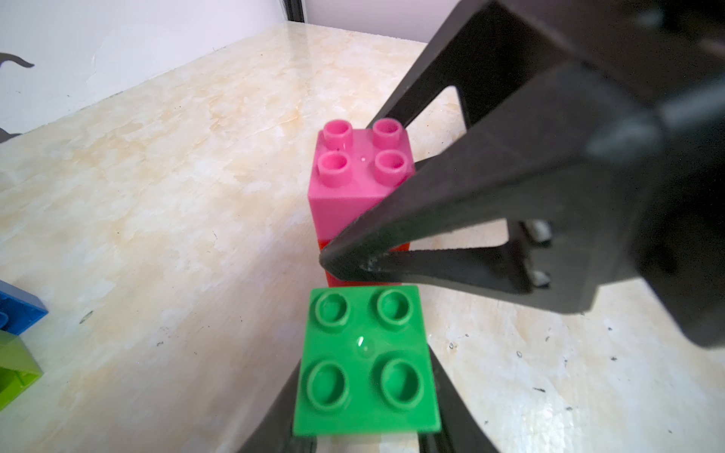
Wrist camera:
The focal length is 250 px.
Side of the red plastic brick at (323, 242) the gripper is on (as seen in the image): right
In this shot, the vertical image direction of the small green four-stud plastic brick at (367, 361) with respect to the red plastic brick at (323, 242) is down.
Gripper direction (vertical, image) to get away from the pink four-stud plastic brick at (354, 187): down.
